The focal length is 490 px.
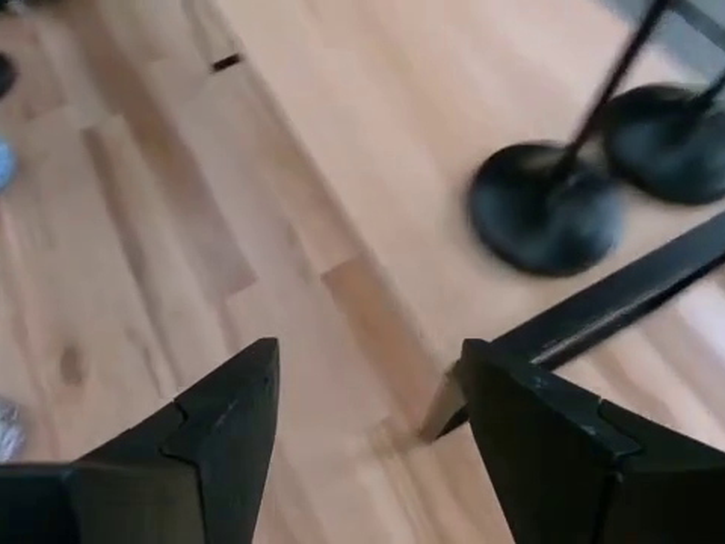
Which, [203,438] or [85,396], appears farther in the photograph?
[85,396]

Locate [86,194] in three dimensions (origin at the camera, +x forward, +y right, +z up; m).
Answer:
(0.421, -0.247, 0.070)

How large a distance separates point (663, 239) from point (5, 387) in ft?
1.430

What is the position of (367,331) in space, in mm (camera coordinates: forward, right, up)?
(367, 3, -45)

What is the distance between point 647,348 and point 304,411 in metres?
0.247

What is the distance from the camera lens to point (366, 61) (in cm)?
27.7

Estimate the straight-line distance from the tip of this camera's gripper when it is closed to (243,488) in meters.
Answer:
0.044

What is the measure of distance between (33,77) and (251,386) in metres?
0.557

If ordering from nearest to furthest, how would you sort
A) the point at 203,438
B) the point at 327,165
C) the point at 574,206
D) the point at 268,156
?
the point at 203,438, the point at 574,206, the point at 327,165, the point at 268,156

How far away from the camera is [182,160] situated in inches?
17.10

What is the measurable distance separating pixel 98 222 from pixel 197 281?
4.35 inches

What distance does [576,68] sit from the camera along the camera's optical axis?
270 millimetres

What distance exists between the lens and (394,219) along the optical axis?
0.234 meters

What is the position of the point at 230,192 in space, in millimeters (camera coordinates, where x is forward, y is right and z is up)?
(419, -115, 69)

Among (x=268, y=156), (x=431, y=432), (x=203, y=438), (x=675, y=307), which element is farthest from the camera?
(x=268, y=156)

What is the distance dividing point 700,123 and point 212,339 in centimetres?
32.1

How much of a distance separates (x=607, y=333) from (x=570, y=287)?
17.3 centimetres

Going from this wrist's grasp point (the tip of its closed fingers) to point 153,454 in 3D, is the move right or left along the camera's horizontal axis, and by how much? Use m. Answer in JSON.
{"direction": "left", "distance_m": 0.029}

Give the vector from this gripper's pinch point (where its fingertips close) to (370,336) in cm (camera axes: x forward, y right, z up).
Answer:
(25.6, 0.2, -2.9)

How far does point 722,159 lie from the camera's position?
0.224 m

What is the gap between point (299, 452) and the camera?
332 mm

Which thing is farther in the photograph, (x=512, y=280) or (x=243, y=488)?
(x=512, y=280)

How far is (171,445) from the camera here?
2.34 inches

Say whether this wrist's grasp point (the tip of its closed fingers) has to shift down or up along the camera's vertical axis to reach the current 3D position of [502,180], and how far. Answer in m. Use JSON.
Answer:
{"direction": "up", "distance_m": 0.060}

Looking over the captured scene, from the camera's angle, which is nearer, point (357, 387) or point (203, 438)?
point (203, 438)

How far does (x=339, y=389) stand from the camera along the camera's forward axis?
349 mm

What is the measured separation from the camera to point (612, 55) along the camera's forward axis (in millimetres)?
274
